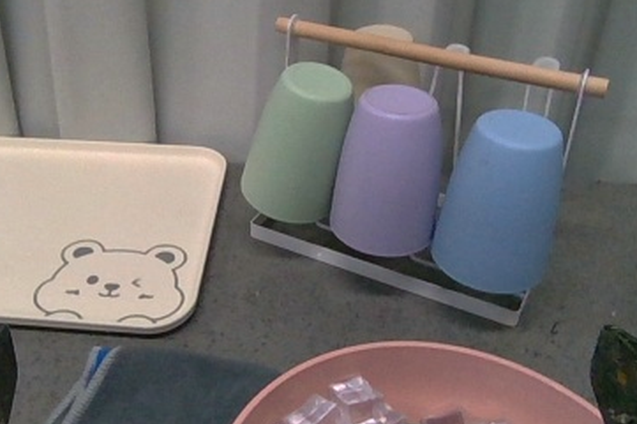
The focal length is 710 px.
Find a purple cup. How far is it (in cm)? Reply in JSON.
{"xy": [390, 168], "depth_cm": 47.3}
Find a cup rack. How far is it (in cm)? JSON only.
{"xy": [417, 274], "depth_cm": 53.8}
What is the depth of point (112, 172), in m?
0.710
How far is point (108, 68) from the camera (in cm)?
68.8
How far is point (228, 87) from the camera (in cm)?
69.3
